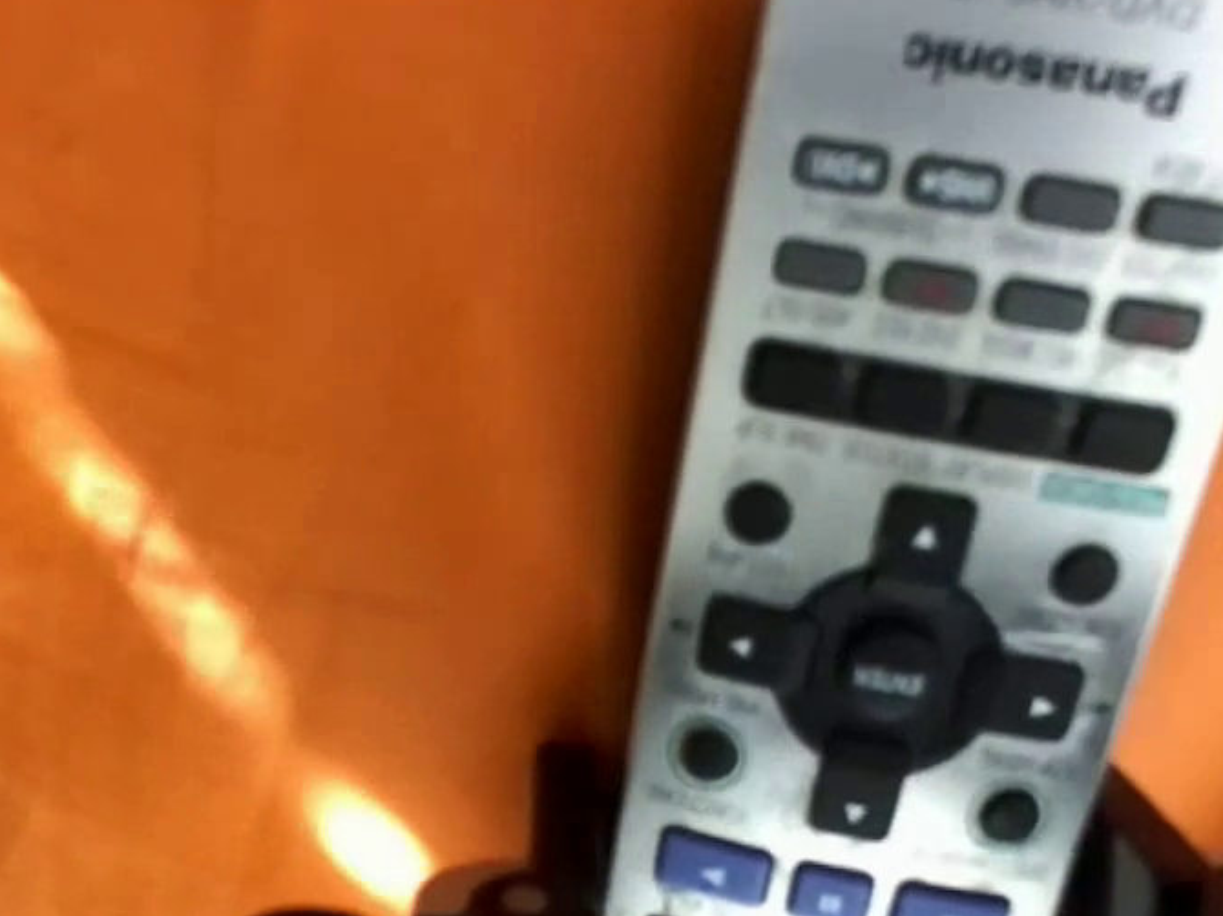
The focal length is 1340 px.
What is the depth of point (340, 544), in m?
0.158
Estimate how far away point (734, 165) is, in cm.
14.0
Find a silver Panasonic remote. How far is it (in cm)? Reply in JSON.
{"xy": [1032, 137], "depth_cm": 12.3}
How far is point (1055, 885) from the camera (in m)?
0.148
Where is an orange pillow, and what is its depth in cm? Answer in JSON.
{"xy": [245, 238], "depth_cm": 14.7}
